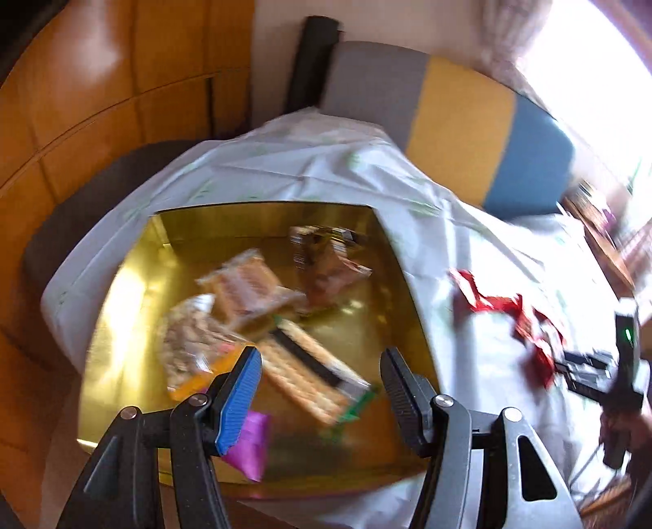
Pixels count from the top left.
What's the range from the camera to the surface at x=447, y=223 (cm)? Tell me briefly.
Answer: The surface at x=447, y=223 sits 36.0 cm from the camera.
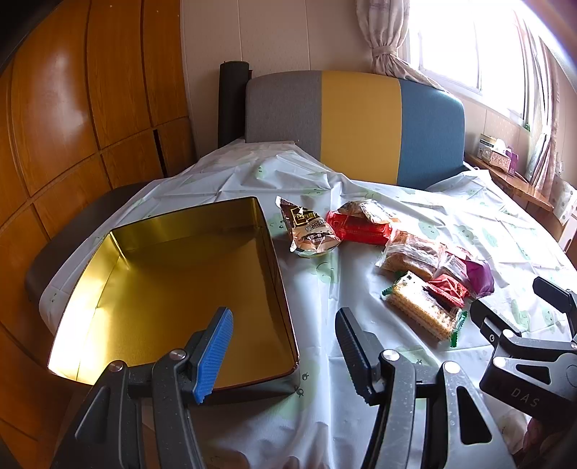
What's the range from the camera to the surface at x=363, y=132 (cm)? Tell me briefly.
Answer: The surface at x=363, y=132 sits 85.0 cm from the camera.
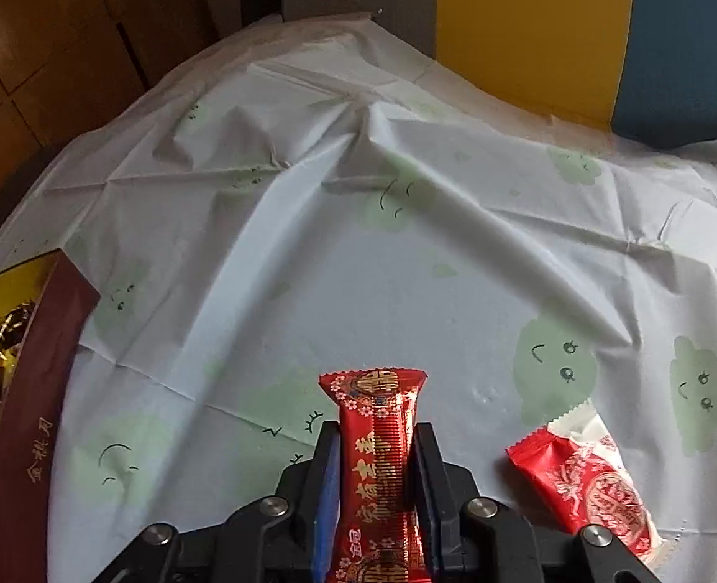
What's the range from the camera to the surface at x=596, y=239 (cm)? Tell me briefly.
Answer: The surface at x=596, y=239 sits 20.4 cm from the camera.
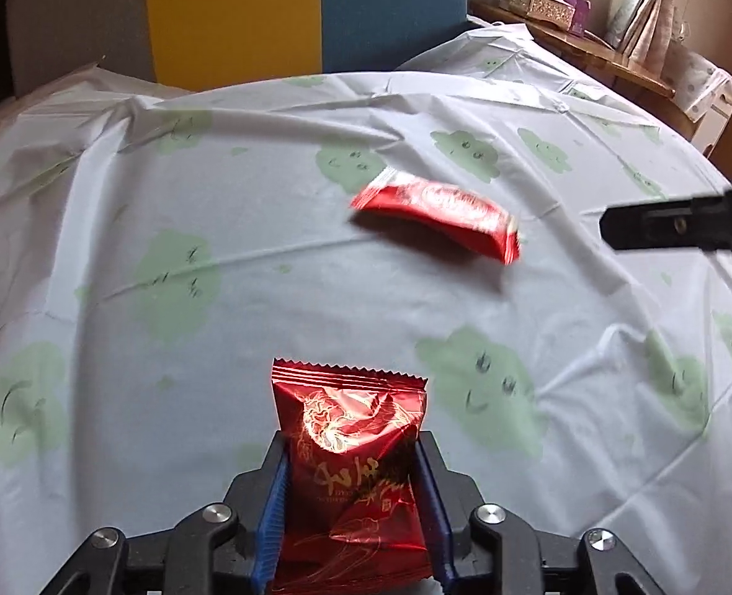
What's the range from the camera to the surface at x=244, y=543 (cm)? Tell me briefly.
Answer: The surface at x=244, y=543 sits 6.3 cm from the camera.
